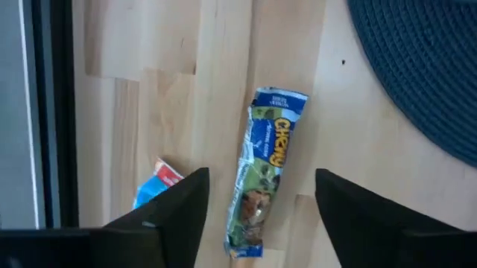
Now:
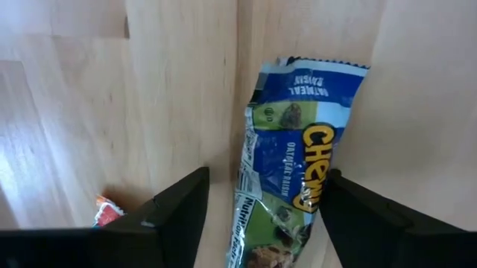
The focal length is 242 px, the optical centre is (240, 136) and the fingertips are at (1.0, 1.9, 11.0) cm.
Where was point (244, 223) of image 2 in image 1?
[242, 177]
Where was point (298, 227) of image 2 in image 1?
[272, 177]
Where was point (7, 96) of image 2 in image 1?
[125, 98]
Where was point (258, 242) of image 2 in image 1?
[249, 188]
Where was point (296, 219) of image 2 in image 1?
[271, 172]
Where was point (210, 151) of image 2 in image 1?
[228, 136]
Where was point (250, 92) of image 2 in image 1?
[251, 101]
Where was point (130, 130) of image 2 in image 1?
[185, 122]
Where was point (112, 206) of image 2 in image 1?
[167, 165]
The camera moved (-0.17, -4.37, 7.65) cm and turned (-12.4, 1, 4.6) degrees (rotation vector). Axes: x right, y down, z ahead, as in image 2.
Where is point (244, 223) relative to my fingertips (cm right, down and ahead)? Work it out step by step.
In image 1: (242, 177)
Lens distortion: small
Without the rotation = (242, 177) rotated by (12.4, -1, -4.6) degrees = (239, 124)
Disparity in y = 124 − 223 = -99 px
Pixels from centre = 124 − 136 = -12 px
Depth = (focal length × move down − pixels from centre × move ahead) ÷ disparity = (242 × (-4.37) − (-12) × 7.65) ÷ (-99) = (-1057.54 − (-91.8)) ÷ (-99) = -965.74 ÷ (-99) = 9.8 cm
Right of the camera = (x − centre x) × depth ÷ focal length = (244 − 240) × 9.8 ÷ 242 = 0.2 cm
Down from the camera = (y − centre y) × depth ÷ focal length = (223 − 136) × 9.8 ÷ 242 = 3.5 cm
Offset = (right, down, depth) − fingertips = (0.2, 3.5, 9.8) − (1.0, 1.9, 11.0) = (-0.8, 1.6, -1.2) cm
Between the fingers? maybe
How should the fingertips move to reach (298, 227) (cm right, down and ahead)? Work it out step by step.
In image 1: (272, 177)
Lens distortion: small
Without the rotation = (272, 177) rotated by (12.4, -1, -4.6) degrees = (268, 122)
Disparity in y = 122 − 227 = -105 px
Pixels from centre = 122 − 136 = -14 px
Depth = (focal length × move down − pixels from centre × move ahead) ÷ disparity = (242 × (-4.37) − (-14) × 7.65) ÷ (-105) = (-1057.54 − (-107.1)) ÷ (-105) = -950.44 ÷ (-105) = 9.1 cm
Right of the camera = (x − centre x) × depth ÷ focal length = (298 − 240) × 9.1 ÷ 242 = 2.2 cm
Down from the camera = (y − centre y) × depth ÷ focal length = (227 − 136) × 9.1 ÷ 242 = 3.4 cm
Offset = (right, down, depth) − fingertips = (2.2, 3.4, 9.1) − (1.0, 1.9, 11.0) = (1.2, 1.5, -1.9) cm
Between the fingers? yes
